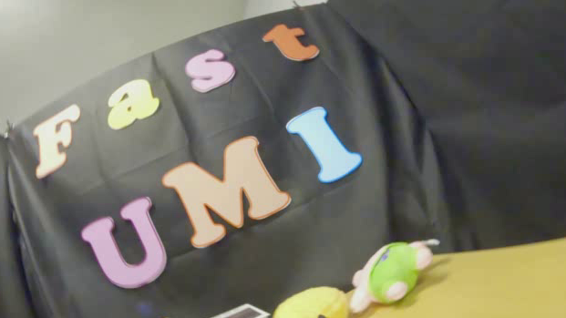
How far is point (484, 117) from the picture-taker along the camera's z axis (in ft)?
2.731

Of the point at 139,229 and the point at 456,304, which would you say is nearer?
the point at 456,304

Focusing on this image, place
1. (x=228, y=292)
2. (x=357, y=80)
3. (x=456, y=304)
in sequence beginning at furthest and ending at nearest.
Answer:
1. (x=357, y=80)
2. (x=228, y=292)
3. (x=456, y=304)

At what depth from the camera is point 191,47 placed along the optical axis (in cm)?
134.2

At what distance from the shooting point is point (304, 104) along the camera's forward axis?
1.190m

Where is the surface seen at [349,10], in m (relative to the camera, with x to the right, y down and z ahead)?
(0.343, -0.855, 1.285)

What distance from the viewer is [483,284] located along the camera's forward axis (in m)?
0.369

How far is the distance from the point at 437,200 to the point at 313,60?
2.813ft

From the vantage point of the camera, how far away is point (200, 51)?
132.6 cm

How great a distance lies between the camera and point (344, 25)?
132.4cm

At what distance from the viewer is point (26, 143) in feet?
3.509

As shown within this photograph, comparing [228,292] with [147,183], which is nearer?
[228,292]

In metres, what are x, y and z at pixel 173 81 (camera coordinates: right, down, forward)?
(-0.471, -0.414, 1.239)

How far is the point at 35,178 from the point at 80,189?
0.943 ft

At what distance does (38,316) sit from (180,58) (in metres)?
1.427

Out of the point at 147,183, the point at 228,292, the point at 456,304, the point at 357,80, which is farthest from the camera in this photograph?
the point at 357,80

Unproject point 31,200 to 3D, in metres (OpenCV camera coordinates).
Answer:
(-1.040, 0.149, 0.912)

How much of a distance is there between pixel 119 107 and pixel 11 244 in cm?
82.9

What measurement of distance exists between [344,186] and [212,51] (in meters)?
0.923

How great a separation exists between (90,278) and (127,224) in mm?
272

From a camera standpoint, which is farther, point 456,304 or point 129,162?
point 129,162

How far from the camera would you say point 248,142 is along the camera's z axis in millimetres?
1096

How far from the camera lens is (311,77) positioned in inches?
49.59
